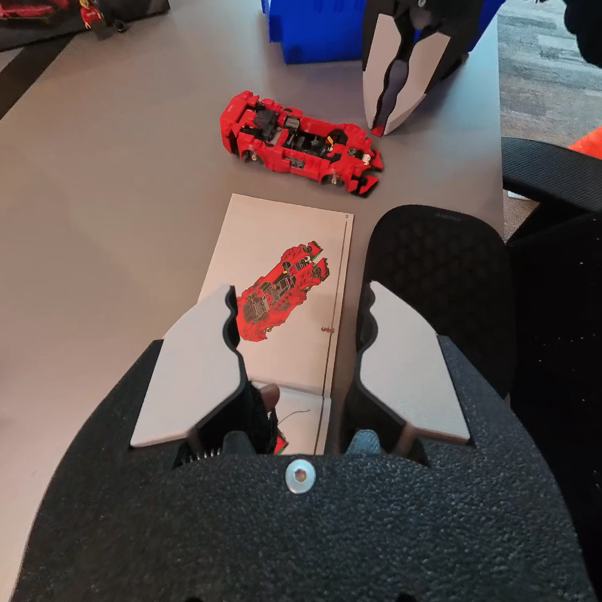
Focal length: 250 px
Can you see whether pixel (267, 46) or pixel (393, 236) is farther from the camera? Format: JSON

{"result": "pixel (267, 46)"}

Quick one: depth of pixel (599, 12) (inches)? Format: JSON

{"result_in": 9.2}

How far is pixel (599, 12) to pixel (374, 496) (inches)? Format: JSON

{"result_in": 17.5}

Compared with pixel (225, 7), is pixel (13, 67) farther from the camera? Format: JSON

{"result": false}

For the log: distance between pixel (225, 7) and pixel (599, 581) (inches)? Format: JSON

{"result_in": 27.3}

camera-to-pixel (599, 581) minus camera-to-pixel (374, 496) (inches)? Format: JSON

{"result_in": 3.7}

